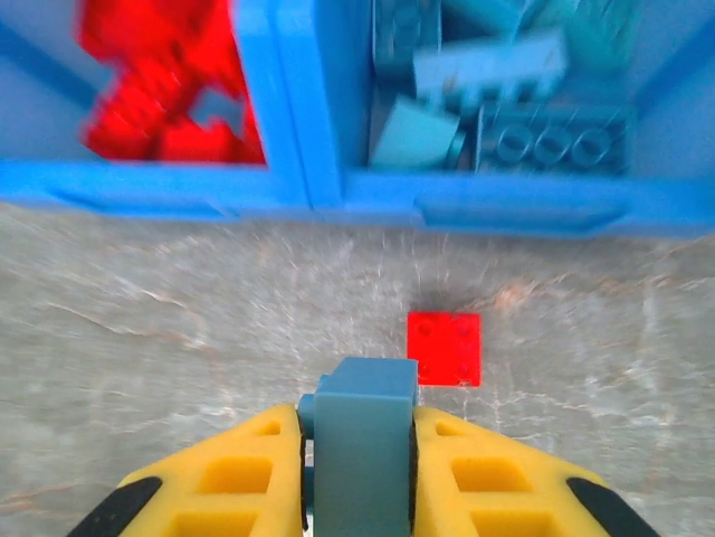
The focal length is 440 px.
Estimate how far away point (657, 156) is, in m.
0.182
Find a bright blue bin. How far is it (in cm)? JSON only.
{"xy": [666, 196], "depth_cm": 15.0}
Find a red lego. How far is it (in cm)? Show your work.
Position in the image: (442, 340)
Edges: (444, 312), (444, 386)
Apparent size = 386 - 312 = 74 px
True size ≈ 3.2 cm
Distance = focal length · true size / apparent size = 440 · 3.2 / 74 = 19.0 cm
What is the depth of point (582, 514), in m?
0.055
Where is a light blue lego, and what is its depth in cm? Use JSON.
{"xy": [359, 413], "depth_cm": 8.1}
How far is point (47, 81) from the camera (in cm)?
20.4
